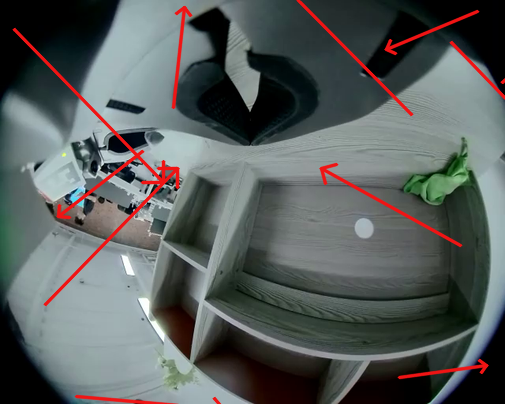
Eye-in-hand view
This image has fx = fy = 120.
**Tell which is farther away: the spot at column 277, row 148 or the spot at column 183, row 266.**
The spot at column 183, row 266, I'd say.

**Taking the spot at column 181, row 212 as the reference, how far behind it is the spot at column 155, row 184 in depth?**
The spot at column 155, row 184 is farther by 210.5 cm.

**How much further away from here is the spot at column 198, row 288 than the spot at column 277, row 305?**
Something like 13.0 cm.

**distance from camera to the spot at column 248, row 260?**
The camera is 32.0 cm from the spot at column 248, row 260.

